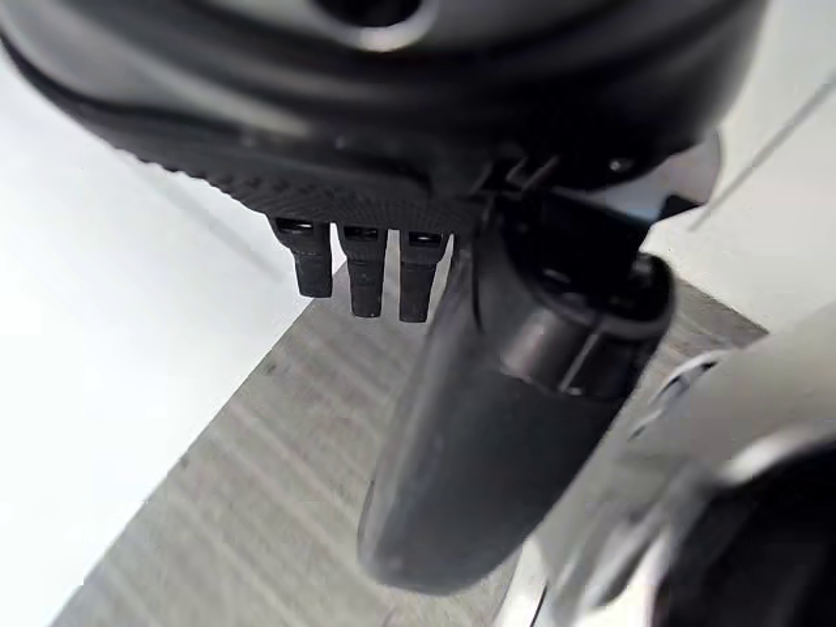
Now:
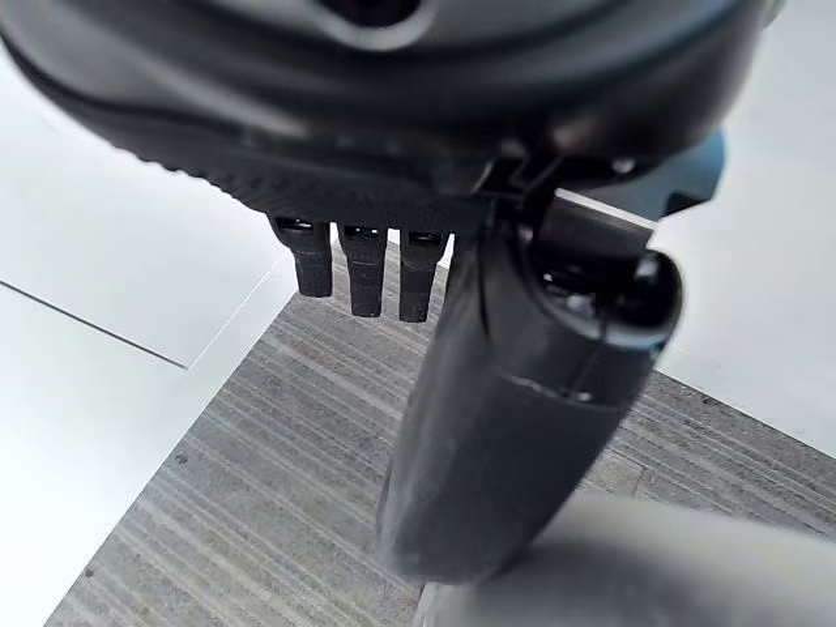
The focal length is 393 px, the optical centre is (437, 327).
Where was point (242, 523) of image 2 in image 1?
[322, 435]
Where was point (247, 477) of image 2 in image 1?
[329, 393]
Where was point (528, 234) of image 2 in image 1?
on the gripper
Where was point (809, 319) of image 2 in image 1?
out of view
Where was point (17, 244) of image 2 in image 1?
hidden
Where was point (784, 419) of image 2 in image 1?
out of view
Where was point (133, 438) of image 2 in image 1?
[231, 341]
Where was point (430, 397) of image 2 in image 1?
on the gripper
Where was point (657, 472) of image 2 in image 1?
hidden
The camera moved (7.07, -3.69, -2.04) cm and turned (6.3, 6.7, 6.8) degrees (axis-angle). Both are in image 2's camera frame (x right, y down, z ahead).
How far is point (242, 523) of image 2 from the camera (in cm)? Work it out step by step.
Match in image 1: (322, 435)
Lens distortion: small
Corrected for the turn = (322, 435) rotated by (-6.3, -6.7, -6.8) degrees = (282, 506)
Parallax in x = 282 - 242 = 40 px
Pixels from centre = 282 - 437 = -155 px
Depth = (focal length * move right - pixels from centre * move ahead) / parallax = (393 * 7.07 - (-155) * (-2.04)) / 40 = (2778.51 - 316.2) / 40 = 2462.31 / 40 = 61.6 cm
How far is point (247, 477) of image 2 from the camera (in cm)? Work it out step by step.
Match in image 1: (329, 393)
Lens distortion: small
Corrected for the turn = (329, 393) rotated by (-6.3, -6.7, -6.8) degrees = (286, 458)
Parallax in x = 286 - 247 = 39 px
Pixels from centre = 286 - 437 = -151 px
Depth = (focal length * move right - pixels from centre * move ahead) / parallax = (393 * 7.07 - (-151) * (-2.04)) / 39 = (2778.51 - 308.04) / 39 = 2470.47 / 39 = 63.3 cm
